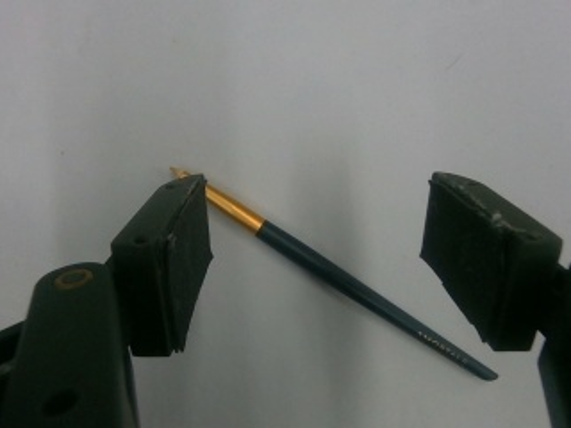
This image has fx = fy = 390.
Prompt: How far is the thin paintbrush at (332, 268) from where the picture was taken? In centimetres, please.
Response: It's about 14.9 centimetres away.

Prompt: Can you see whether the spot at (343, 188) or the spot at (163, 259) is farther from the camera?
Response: The spot at (343, 188) lies farther out.

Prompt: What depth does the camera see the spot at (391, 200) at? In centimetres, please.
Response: Its depth is about 15.5 centimetres.

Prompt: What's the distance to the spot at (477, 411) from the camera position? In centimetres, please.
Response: Around 15.3 centimetres.

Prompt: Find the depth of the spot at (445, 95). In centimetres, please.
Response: Estimated at 16.0 centimetres.

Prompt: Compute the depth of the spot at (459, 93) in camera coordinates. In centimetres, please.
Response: Estimated at 16.1 centimetres.

